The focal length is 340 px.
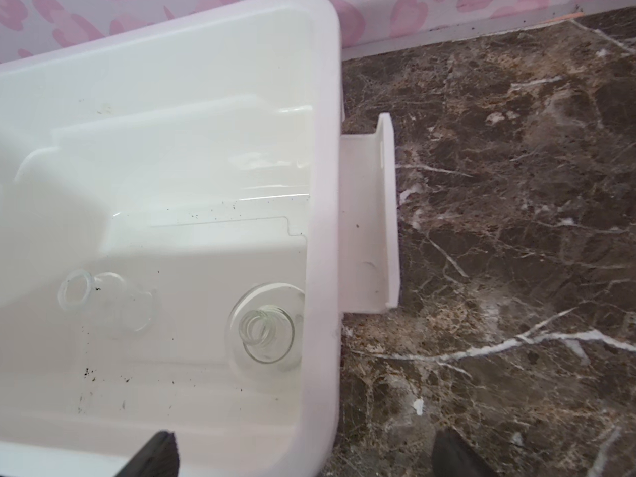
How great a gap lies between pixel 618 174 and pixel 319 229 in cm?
29.3

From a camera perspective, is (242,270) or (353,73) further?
(353,73)

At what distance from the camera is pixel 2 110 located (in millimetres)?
254

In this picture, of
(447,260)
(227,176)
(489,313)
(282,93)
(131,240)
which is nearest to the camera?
(282,93)

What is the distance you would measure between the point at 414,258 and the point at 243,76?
19.4 cm

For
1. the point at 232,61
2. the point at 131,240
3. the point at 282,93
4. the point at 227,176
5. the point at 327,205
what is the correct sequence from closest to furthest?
the point at 327,205, the point at 232,61, the point at 282,93, the point at 227,176, the point at 131,240

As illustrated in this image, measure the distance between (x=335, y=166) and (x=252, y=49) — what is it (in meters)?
0.11

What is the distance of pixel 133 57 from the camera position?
0.22m

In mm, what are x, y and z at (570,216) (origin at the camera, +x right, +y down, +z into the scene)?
(207, -17, 290)

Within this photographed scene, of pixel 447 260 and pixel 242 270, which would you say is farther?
pixel 242 270

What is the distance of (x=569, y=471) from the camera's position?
0.760 feet

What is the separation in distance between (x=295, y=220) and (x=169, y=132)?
134mm

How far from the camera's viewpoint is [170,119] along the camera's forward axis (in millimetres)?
261

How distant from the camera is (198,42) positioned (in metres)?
0.21

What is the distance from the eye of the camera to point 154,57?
0.22m

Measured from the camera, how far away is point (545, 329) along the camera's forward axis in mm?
264

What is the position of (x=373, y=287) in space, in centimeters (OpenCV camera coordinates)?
(2.6, 2.2, 15.8)

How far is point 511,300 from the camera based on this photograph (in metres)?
0.28

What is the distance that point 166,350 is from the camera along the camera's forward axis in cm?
31.9

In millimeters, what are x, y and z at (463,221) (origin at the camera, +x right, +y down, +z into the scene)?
(127, -13, 307)

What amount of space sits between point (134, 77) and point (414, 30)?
32.3 cm

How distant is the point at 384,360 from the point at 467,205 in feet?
0.48

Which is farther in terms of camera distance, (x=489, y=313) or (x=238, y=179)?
(x=238, y=179)
